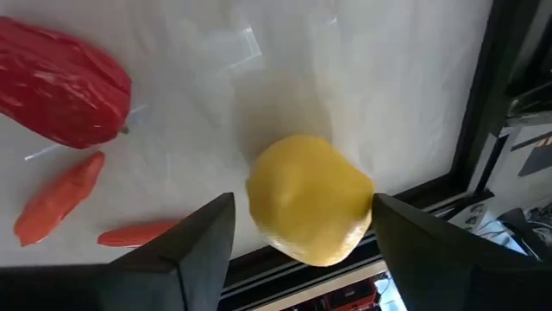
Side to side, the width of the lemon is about 51 mm.
